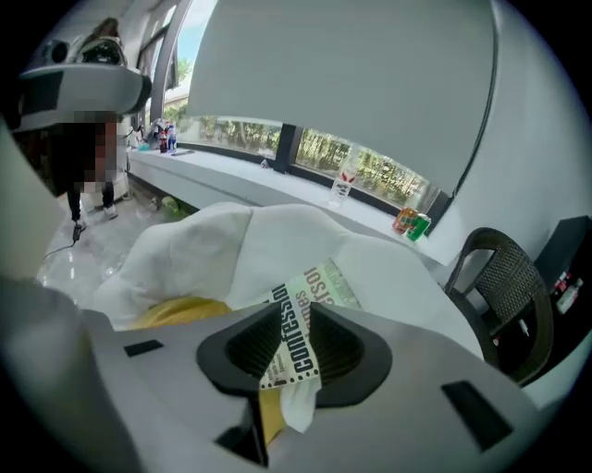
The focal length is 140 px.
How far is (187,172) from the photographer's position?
64.7cm

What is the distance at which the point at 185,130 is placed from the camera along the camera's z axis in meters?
1.018

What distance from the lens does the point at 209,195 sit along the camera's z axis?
2.177 ft

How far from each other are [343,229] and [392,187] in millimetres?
752

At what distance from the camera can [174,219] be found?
804mm

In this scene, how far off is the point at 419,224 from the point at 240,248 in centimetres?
67.6

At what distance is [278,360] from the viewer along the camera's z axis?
7.33 inches

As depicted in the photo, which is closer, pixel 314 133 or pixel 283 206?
pixel 283 206

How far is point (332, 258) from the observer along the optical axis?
29.2 centimetres

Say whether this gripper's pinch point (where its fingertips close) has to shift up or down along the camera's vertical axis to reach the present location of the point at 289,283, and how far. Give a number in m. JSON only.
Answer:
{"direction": "down", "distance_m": 0.044}

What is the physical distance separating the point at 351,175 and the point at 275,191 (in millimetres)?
293

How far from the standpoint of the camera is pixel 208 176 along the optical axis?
61.1 centimetres

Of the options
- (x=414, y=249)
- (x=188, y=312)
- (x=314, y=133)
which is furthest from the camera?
(x=314, y=133)

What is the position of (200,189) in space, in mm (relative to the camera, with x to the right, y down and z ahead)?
(-524, -249, 669)

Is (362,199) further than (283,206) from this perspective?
Yes

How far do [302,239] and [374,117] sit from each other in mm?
623

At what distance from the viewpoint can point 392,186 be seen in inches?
30.82

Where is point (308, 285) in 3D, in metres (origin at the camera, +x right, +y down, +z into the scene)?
(0.025, 0.092, 0.244)

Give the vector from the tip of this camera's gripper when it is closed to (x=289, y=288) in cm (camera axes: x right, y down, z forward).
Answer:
(-0.4, 5.2, 15.1)

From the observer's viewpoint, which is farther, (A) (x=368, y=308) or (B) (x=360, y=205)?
(B) (x=360, y=205)

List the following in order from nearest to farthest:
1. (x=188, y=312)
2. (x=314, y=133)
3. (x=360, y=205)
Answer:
(x=188, y=312)
(x=360, y=205)
(x=314, y=133)

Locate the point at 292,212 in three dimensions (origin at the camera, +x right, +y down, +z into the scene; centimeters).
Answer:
(-0.5, -5.8, 35.4)

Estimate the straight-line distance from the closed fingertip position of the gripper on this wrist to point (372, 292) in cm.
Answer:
19.8

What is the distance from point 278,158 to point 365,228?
0.577m

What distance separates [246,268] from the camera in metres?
0.337

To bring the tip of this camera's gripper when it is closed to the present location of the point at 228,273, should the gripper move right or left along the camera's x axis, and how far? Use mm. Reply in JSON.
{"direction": "left", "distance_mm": 166}

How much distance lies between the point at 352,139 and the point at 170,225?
759mm
